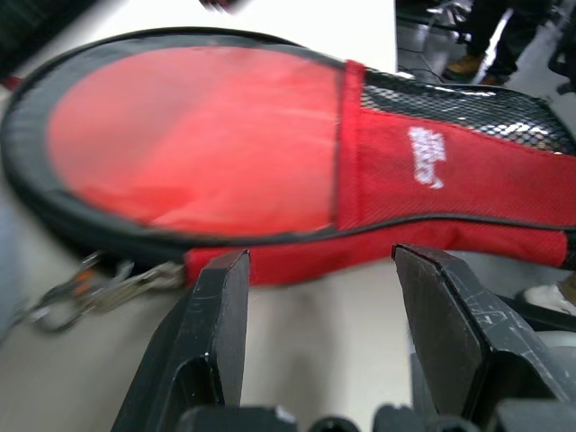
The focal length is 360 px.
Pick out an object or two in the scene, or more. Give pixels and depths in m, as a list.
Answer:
- case [269,171]: 0.150 m
- small white logo [426,157]: 0.158 m

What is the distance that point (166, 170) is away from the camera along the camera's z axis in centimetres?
14.4

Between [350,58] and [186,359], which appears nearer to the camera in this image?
[186,359]

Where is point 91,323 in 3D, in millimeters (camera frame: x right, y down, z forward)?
(-65, 35, 117)

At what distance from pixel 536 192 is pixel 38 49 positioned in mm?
268

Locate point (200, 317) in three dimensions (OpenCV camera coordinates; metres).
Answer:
(-0.017, 0.019, 0.069)

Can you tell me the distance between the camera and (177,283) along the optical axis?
121 mm

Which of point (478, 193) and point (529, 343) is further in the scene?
point (478, 193)

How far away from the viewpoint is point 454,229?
0.453ft

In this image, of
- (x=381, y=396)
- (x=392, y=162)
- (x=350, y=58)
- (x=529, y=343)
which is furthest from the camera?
(x=350, y=58)

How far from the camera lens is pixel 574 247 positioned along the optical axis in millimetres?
134

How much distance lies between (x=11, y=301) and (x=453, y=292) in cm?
13.2

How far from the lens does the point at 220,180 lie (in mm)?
144

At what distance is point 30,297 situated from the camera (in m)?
0.117

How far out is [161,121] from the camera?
0.536 ft

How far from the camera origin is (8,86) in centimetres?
17.7

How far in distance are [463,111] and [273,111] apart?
0.101m

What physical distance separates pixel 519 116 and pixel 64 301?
223 mm
